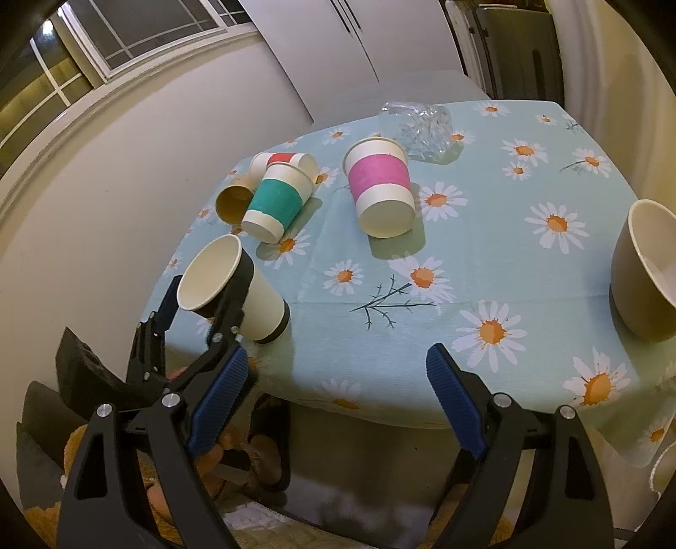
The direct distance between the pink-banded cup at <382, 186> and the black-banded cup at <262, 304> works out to 0.145 m.
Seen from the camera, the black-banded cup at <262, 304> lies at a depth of 0.213 m.
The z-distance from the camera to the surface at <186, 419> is 0.064 m.
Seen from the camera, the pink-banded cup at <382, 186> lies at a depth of 0.213 m.
